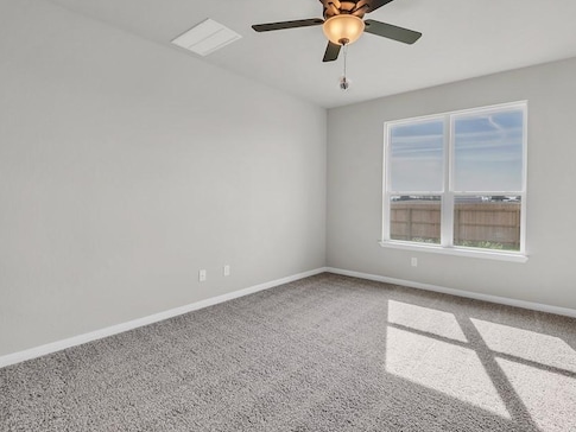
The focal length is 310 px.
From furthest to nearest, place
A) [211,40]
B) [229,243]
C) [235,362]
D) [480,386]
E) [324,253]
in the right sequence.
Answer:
[324,253] → [229,243] → [211,40] → [235,362] → [480,386]

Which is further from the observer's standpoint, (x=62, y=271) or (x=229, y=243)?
(x=229, y=243)

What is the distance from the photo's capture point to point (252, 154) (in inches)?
157

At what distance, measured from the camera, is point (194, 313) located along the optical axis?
3395 millimetres

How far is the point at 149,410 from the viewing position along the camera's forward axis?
75.5 inches

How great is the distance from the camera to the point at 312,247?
4.91 m

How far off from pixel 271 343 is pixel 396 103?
3.44 meters

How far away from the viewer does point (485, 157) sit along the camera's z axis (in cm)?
353

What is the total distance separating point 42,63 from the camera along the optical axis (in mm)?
2525

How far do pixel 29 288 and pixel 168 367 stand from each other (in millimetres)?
1182

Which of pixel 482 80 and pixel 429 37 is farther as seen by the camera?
pixel 482 80

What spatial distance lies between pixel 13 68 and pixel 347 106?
12.3ft

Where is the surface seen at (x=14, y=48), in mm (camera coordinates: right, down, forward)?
(-1914, -1196, 2417)

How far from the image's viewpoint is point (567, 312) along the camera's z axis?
2993 mm

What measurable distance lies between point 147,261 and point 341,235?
2.79 m

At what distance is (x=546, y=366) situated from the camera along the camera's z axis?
7.00 feet

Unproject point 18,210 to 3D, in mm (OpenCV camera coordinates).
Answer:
(-1908, -44, 2480)

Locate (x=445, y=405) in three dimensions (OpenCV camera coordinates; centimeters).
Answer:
(94, 111, 180)

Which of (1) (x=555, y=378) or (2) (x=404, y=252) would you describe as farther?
(2) (x=404, y=252)

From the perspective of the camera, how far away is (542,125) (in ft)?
9.99

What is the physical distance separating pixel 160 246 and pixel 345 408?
2252mm

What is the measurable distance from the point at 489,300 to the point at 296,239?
102 inches

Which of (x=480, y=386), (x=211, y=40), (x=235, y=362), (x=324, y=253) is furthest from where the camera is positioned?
(x=324, y=253)
